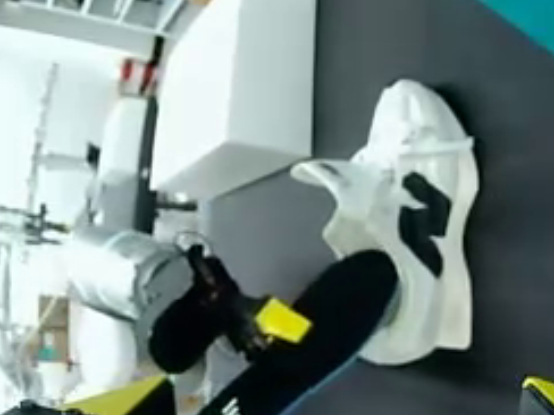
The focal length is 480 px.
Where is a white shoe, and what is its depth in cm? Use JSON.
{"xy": [405, 193], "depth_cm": 43.7}
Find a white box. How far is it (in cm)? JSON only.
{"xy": [234, 123], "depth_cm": 62.7}
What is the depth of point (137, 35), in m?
4.606
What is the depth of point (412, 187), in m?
0.443
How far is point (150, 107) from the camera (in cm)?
180.4
